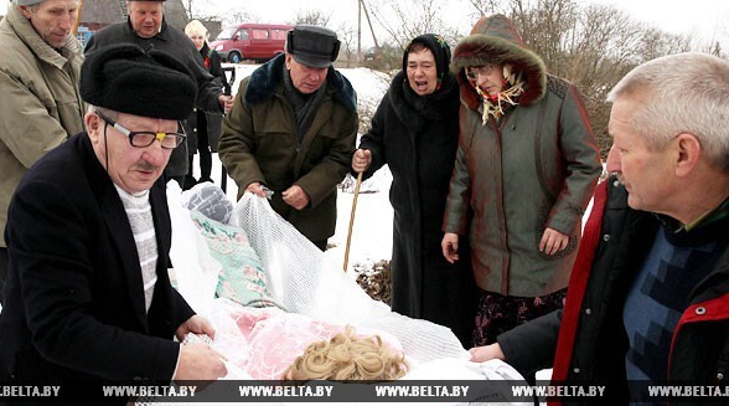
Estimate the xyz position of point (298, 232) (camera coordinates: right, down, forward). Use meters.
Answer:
(-0.35, 0.16, 3.48)

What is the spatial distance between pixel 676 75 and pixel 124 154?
1.32 m

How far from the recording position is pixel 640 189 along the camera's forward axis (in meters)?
1.55

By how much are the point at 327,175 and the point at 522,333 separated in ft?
6.01

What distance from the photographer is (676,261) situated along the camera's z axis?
1.60m

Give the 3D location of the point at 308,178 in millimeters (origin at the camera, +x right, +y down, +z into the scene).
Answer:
(-315, -138, 3643)

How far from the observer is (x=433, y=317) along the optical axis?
3584mm

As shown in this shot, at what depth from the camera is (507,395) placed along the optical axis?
6.76ft

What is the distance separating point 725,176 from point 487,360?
98 cm

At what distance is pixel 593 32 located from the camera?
8325mm

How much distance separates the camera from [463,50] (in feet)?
10.4

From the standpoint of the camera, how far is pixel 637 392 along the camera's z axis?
67.0 inches

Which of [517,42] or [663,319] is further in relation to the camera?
[517,42]

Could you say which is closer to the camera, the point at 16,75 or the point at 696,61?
the point at 696,61

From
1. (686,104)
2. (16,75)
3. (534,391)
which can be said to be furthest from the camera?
(16,75)

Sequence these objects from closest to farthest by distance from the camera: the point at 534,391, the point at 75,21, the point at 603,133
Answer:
the point at 534,391 < the point at 75,21 < the point at 603,133

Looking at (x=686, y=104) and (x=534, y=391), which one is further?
(x=534, y=391)

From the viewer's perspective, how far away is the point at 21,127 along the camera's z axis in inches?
110

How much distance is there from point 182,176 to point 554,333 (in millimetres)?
4060

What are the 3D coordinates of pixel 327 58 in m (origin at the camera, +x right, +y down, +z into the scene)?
(-0.20, -0.78, 3.53)

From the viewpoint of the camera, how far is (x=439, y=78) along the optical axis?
3388 mm

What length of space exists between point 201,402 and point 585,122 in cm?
212

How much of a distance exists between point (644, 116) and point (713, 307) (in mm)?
447
